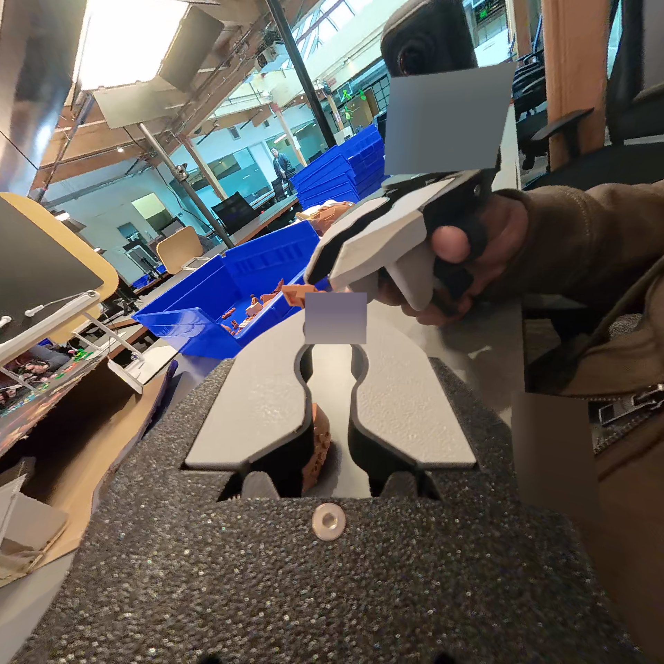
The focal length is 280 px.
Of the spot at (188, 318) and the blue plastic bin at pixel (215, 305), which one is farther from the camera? The blue plastic bin at pixel (215, 305)
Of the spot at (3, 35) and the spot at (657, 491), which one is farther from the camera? The spot at (3, 35)
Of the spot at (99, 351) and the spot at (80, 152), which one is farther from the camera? The spot at (80, 152)
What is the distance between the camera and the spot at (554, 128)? ~111.3 centimeters
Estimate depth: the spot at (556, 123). ~116.0 centimeters
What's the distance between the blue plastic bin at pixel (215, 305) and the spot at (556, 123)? ~154.3 centimeters
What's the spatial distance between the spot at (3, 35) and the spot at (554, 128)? ~410.6 centimeters
